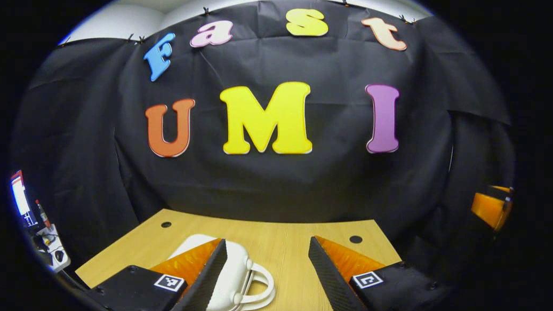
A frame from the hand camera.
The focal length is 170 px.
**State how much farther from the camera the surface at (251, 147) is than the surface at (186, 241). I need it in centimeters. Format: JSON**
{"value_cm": 27.6}

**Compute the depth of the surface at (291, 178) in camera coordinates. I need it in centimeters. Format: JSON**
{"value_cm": 61.2}

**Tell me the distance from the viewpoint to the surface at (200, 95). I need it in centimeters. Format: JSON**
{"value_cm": 60.4}

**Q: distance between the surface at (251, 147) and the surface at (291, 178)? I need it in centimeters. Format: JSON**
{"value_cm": 19.3}

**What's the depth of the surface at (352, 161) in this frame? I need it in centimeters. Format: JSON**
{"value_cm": 58.0}

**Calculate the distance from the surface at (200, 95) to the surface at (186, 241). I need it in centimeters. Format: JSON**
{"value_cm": 59.8}

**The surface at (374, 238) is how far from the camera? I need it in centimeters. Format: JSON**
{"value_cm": 48.2}

